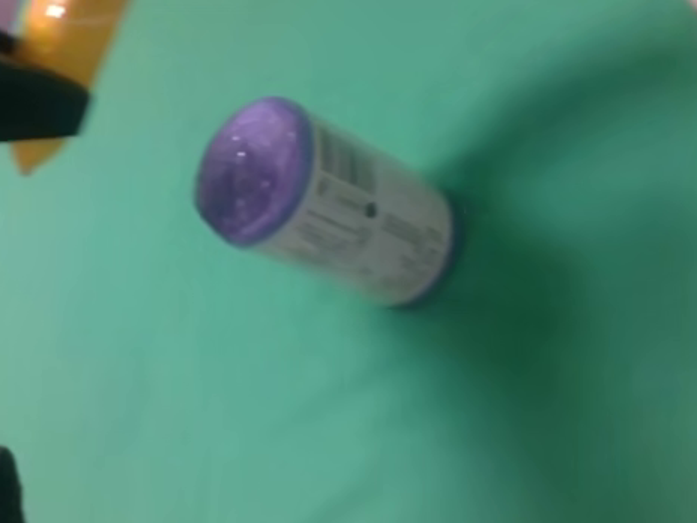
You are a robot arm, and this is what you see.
Query: which of the point at x=65, y=429 and the point at x=424, y=272 does the camera see from farther away
Reply in plain English.
Result: I'd go with the point at x=65, y=429.
Query: Find the depth of the point at x=165, y=436. A rough figure will do. Reply in plain English.
Result: About 51cm from the camera.
Query: checking depth order, the point at x=256, y=21 or the point at x=475, y=151 nearer the camera? Reply in plain English.
Result: Pretty sure it's the point at x=475, y=151.
Query: From where this photo was taken, how far away is the point at x=604, y=399? A rough figure will do. Reply in plain English.
Result: Approximately 35cm.
Query: what is distance of the point at x=525, y=480 to the camera
A rough figure will do. Reply in plain English.
Result: It's 36cm away.
Query: Could you tell me how far apart the point at x=65, y=429 and the point at x=525, y=480 really are? A rough figure will do. Reply in plain English.
Result: About 33cm, straight-line.
